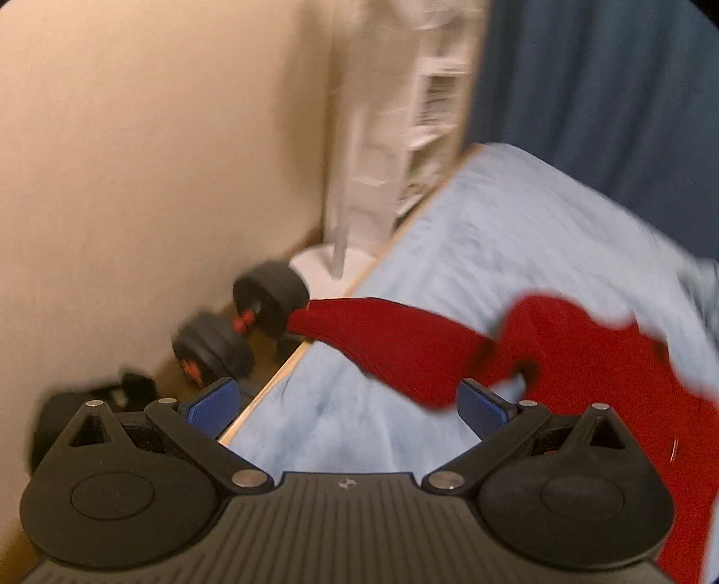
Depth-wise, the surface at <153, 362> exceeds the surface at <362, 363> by 36.0 cm.
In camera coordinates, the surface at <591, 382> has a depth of 32.7 cm.
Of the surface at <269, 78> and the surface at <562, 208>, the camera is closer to the surface at <269, 78>.
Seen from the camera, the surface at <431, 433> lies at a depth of 29.4 cm.
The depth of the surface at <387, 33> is 64.8 cm.
